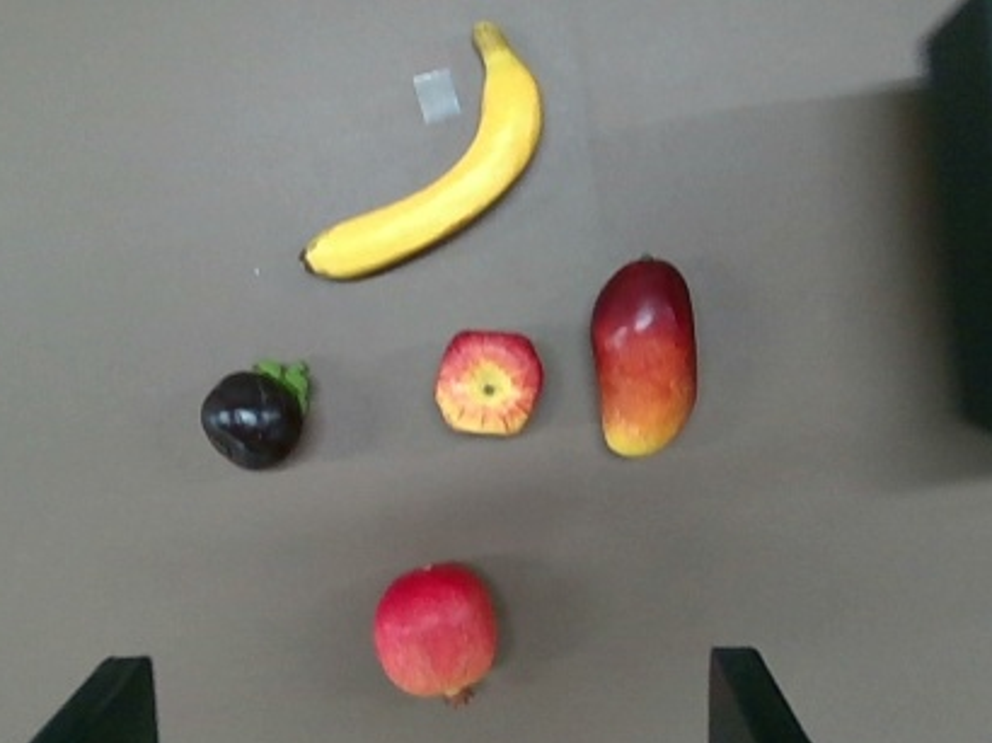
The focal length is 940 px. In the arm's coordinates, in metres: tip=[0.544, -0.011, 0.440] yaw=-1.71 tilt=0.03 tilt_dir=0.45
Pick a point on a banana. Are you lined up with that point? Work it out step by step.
Banana: at (376, 240)
Where the gripper would land: (494, 382)
Gap right in the image ~ -0.070 m
Gap up in the image ~ 0.085 m
Image right, in the arm's axes = (cos(yaw), sin(yaw)) = (cos(-1.71), sin(-1.71)) = (-0.139, -0.990)
Image up, in the arm's axes = (-sin(yaw), cos(yaw)) = (0.990, -0.139)
Move = gap right * image right + gap up * image up = -0.070 * (-0.139, -0.990) + 0.085 * (0.990, -0.139) = (0.094, 0.057) m
Target = tip + move = (0.544, -0.011) + (0.094, 0.057) = (0.638, 0.046) m
Distance to move = sqrt(0.094**2 + 0.057**2) = 0.110 m
Lined up (within 0.02 m)? 0.110 >= 0.02, so no
